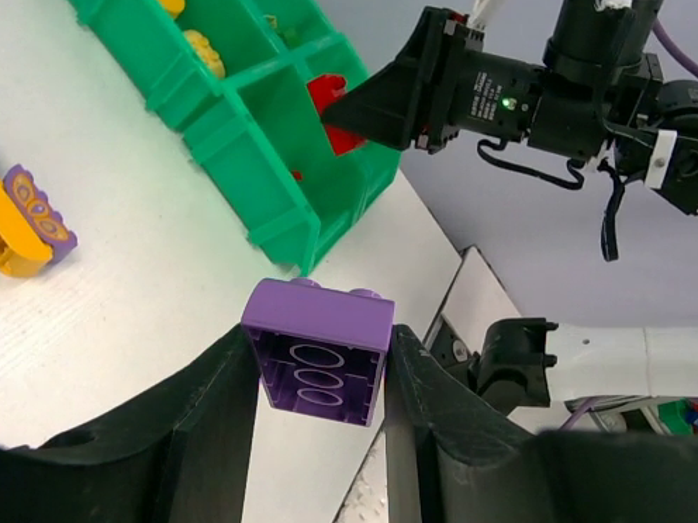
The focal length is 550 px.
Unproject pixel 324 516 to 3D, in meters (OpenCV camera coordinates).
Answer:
(-0.021, 0.213, 0.452)

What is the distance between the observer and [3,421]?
12.20 inches

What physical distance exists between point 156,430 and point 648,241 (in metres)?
0.802

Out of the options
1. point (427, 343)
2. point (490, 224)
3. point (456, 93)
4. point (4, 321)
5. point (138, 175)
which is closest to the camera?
point (4, 321)

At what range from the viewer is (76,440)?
2.74 inches

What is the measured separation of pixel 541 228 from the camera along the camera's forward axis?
2.624 feet

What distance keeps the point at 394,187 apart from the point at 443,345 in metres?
0.221

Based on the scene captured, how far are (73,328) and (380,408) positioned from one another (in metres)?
0.306

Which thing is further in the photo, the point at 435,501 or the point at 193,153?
the point at 193,153

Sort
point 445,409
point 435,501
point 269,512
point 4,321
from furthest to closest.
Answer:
point 269,512, point 4,321, point 445,409, point 435,501

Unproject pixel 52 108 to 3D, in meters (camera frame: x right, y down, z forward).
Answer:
(-0.225, -0.116, 0.412)

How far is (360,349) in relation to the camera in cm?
11.2

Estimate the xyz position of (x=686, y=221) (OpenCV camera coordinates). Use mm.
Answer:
(438, -52, 719)

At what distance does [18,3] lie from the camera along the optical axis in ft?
1.394

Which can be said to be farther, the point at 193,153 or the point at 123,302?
the point at 193,153

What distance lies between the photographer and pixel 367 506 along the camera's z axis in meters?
0.493

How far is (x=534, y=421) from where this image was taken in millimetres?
754

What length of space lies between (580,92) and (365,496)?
0.377m

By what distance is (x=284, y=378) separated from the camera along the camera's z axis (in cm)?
13.9

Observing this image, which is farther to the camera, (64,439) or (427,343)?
(427,343)

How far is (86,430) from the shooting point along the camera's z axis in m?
0.076

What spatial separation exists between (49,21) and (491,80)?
353 millimetres

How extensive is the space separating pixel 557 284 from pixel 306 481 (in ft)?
1.772
